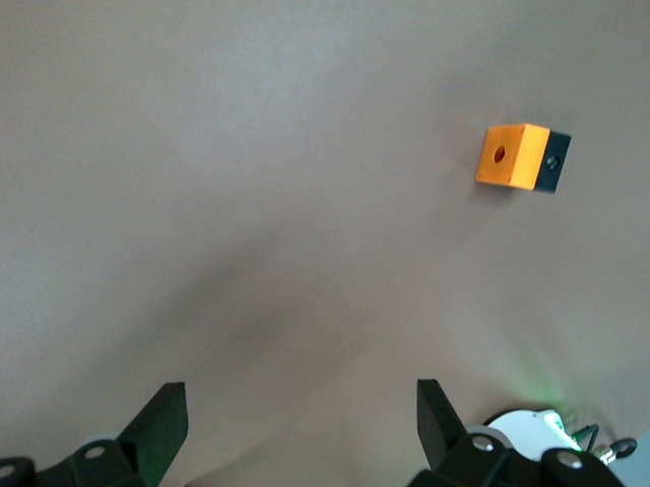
Input: How should I move — left/right, up/down — so the gripper aims at the block?
Output: right: 243 mm, up: 130 mm
Input: In this picture, how far from the camera is the block?
Output: 454 mm
